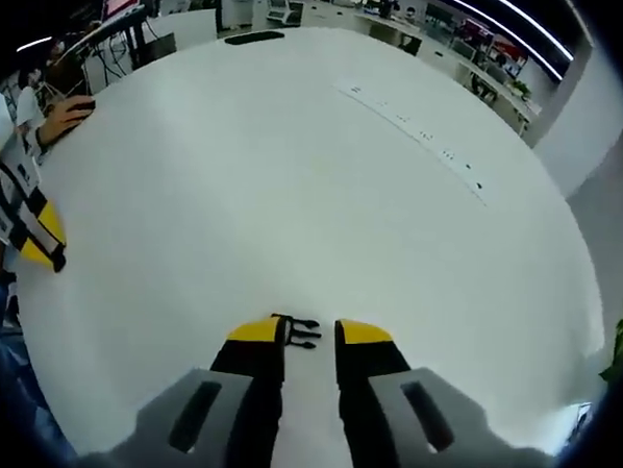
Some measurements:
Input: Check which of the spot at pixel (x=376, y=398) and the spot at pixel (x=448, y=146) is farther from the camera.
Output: the spot at pixel (x=448, y=146)
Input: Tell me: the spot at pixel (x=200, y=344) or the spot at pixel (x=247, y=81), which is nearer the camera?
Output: the spot at pixel (x=200, y=344)
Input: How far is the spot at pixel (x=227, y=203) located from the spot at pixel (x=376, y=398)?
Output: 16.8cm
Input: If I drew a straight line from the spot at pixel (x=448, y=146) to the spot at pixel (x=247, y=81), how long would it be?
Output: 33.9cm
